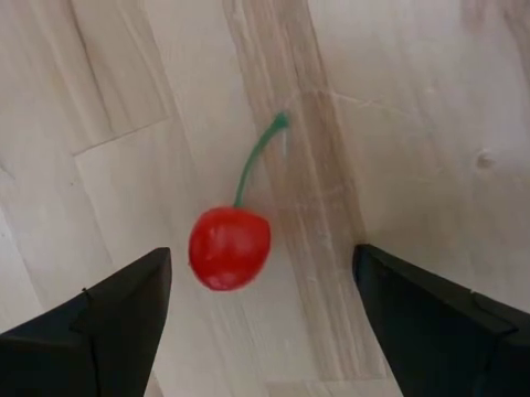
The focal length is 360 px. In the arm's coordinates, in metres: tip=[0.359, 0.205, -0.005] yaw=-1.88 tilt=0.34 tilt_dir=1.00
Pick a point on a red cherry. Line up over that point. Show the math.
Red cherry: at (228, 247)
Where the gripper would land: (263, 260)
Offset right in the picture ~ -0.007 m
Offset up in the picture ~ 0.008 m
Picture right, in the arm's axes = (cos(yaw), sin(yaw)) = (cos(-1.88), sin(-1.88)) = (-0.304, -0.953)
Picture up, in the arm's axes = (-sin(yaw), cos(yaw)) = (0.953, -0.304)
Move = offset right * picture right + offset up * picture up = -0.007 * (-0.304, -0.953) + 0.008 * (0.953, -0.304) = (0.010, 0.004) m
Goal = tip + move = (0.359, 0.205) + (0.010, 0.004) = (0.369, 0.209) m
Length of the move = sqrt(0.010**2 + 0.004**2) = 0.011 m
Lined up to begin with (within 0.02 m)? 0.011 < 0.02, so yes
